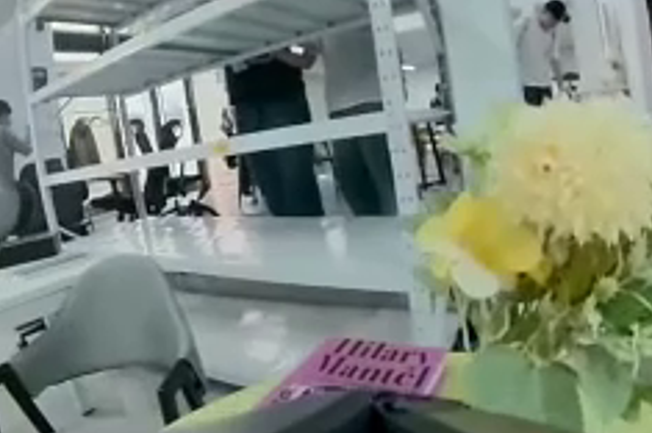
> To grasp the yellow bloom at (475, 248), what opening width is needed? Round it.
Maybe 0.04m.
